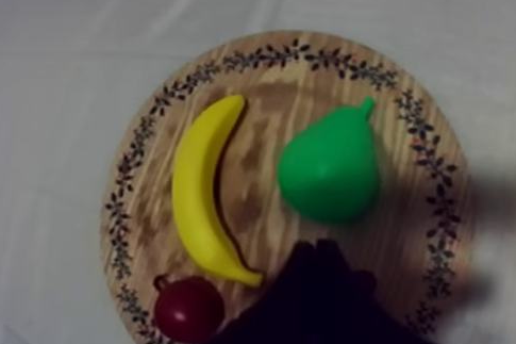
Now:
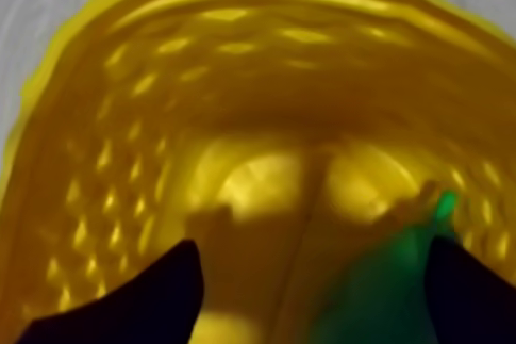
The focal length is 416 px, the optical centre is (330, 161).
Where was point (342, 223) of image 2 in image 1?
out of view
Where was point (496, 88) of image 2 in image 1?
out of view
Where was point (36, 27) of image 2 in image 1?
out of view
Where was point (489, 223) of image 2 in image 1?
out of view
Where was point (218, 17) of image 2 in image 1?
out of view
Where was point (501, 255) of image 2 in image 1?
out of view
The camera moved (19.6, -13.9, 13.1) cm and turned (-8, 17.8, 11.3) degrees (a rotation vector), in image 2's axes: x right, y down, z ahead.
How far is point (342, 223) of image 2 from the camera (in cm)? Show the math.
Same point in image 1: out of view, so can't triangulate
Depth: about 19.5 cm
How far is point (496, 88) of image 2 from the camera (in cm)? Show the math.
Same point in image 1: out of view, so can't triangulate
Depth: about 12.4 cm
